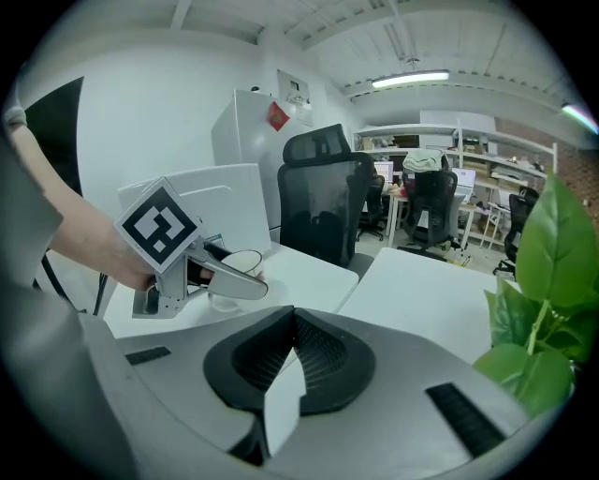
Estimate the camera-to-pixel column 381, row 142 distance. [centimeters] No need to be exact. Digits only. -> 259
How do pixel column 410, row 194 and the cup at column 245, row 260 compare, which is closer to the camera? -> cup at column 245, row 260
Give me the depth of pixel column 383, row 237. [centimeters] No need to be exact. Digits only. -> 205
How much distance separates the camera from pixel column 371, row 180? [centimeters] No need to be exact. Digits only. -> 50
